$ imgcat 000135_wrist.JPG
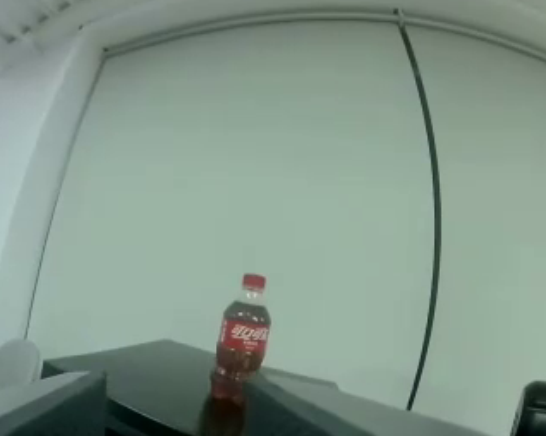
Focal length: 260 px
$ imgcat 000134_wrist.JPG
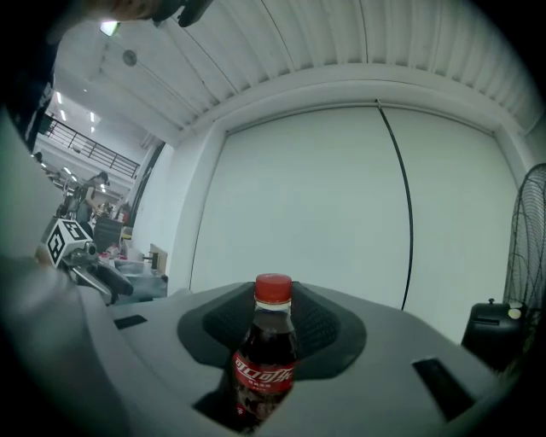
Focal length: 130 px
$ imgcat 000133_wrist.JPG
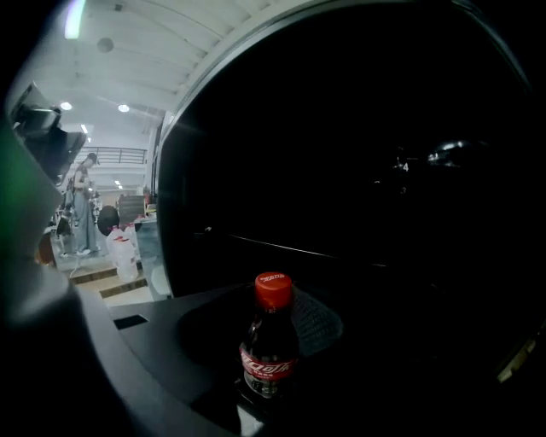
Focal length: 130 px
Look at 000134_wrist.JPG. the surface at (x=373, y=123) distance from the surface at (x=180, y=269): 213.0 centimeters
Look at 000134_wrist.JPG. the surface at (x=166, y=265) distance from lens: 97.4 centimeters
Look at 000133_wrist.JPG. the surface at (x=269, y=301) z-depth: 8.8 centimeters
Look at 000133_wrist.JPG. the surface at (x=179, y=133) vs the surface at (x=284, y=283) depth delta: 2.9 centimeters
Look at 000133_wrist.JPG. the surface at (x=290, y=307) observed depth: 8.9 centimeters
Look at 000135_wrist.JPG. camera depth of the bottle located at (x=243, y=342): 27.9 centimeters
